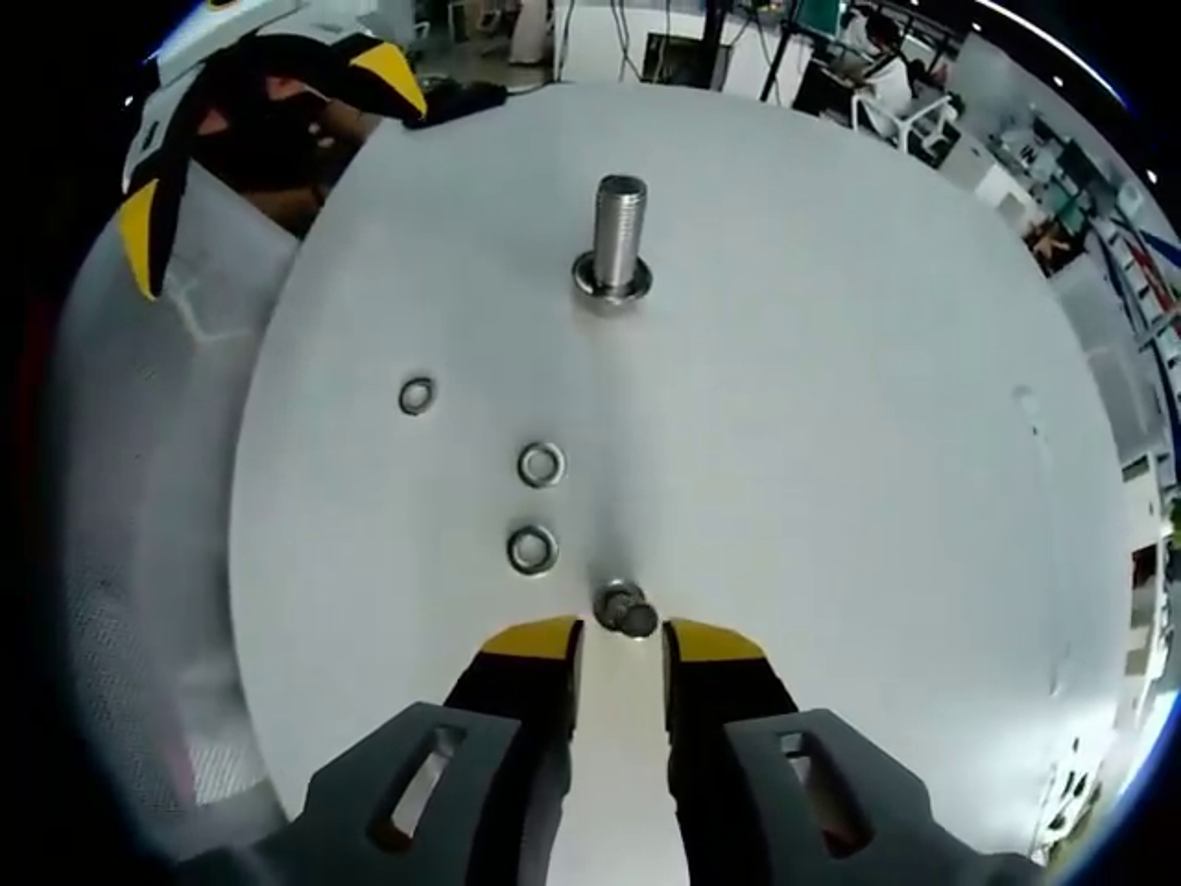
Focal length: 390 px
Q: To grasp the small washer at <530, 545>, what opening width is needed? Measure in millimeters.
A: Close to 19 millimeters.
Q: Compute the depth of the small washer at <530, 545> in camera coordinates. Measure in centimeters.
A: I'd say 14.2 centimeters.
